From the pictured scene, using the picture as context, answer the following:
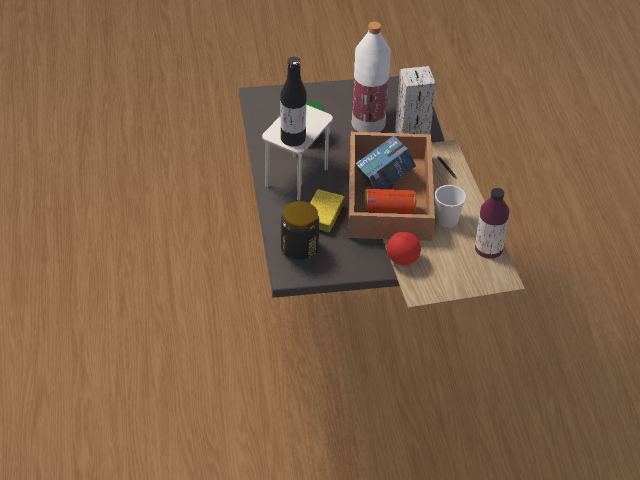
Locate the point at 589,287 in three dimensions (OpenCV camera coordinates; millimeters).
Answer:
(875, 154, 4448)

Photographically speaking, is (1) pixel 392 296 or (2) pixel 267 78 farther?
(2) pixel 267 78

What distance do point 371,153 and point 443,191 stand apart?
20.5 centimetres

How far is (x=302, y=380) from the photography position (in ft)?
13.609

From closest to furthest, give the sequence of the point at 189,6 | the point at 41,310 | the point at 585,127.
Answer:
the point at 41,310, the point at 585,127, the point at 189,6

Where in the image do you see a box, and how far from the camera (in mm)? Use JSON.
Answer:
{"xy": [386, 164], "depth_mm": 3310}

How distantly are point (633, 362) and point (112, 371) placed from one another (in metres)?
1.598

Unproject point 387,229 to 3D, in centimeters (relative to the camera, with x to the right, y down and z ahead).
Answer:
(16.0, -2.5, 323.8)

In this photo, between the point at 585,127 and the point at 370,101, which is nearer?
the point at 370,101

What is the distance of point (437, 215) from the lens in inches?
129.29

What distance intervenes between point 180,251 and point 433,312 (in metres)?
0.859

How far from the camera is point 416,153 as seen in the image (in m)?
3.451

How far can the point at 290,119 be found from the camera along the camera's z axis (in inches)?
125.31

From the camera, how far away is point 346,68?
5227 millimetres

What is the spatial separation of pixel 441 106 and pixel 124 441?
185.1 centimetres

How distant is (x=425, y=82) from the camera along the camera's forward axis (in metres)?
3.371

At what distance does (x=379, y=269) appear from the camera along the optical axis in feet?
10.476

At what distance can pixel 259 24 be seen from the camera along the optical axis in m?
5.412
